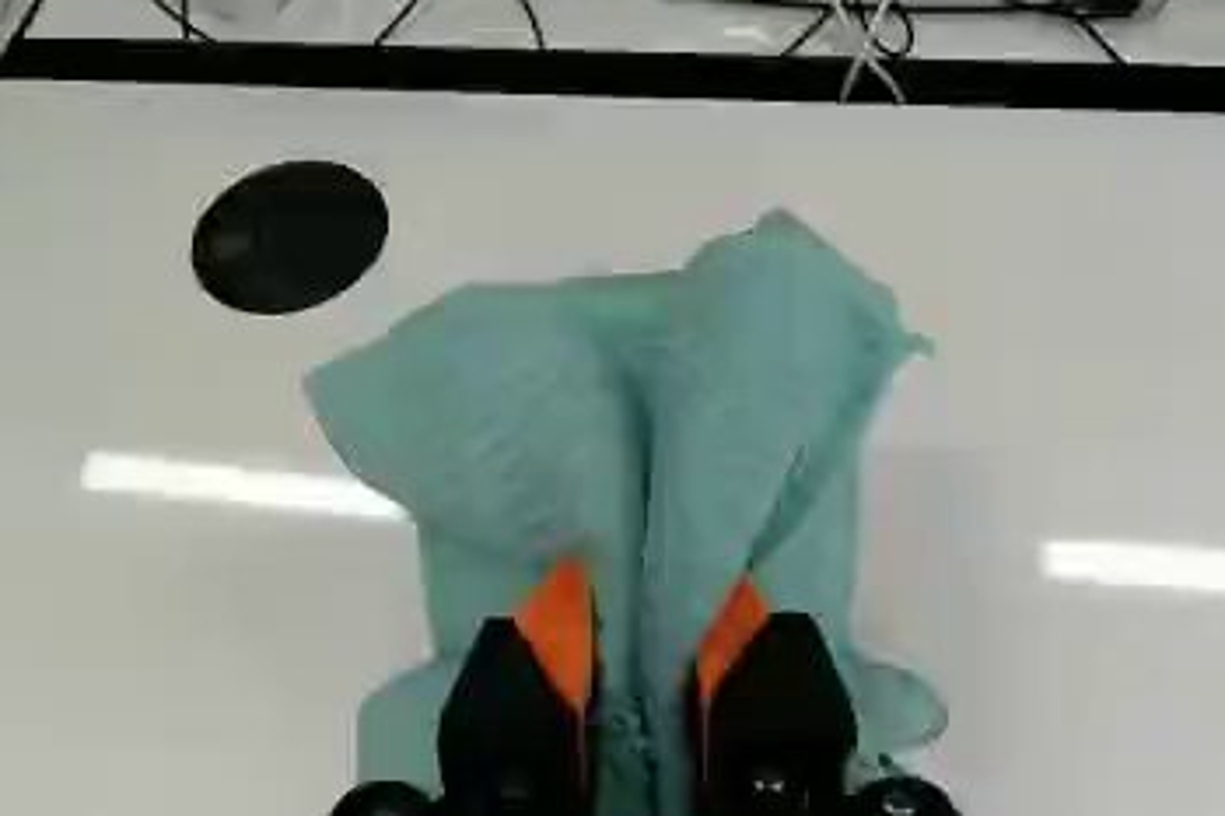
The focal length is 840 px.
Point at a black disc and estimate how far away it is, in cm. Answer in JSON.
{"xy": [288, 239], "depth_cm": 37.9}
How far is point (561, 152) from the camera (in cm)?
40.1
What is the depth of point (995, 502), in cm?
31.4
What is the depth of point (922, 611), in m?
0.294
